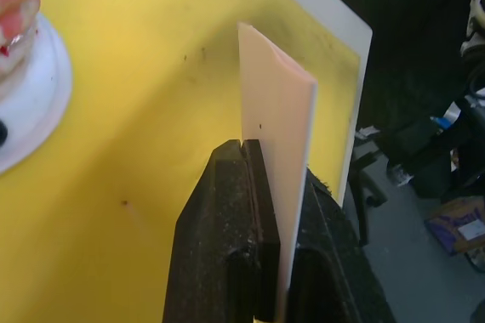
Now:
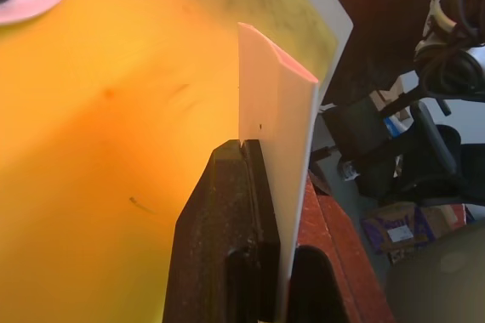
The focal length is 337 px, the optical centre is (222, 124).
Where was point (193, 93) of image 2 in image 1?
hidden
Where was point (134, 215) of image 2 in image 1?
out of view
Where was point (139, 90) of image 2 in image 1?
[155, 192]
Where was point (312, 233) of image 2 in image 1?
on the gripper
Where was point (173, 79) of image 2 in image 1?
[190, 165]
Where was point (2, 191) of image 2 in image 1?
out of view
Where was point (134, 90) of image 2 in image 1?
[150, 194]
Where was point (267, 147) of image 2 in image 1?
on the gripper
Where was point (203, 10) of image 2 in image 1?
[211, 74]
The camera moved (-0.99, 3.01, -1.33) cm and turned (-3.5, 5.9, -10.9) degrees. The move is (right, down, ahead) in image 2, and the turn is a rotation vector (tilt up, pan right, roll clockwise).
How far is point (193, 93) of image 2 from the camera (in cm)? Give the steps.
Match in image 1: hidden, so can't triangulate
Depth by eye ≈ 19.3 cm
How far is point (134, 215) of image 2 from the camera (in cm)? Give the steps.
Match in image 1: out of view, so can't triangulate
Depth by eye ≈ 13.4 cm
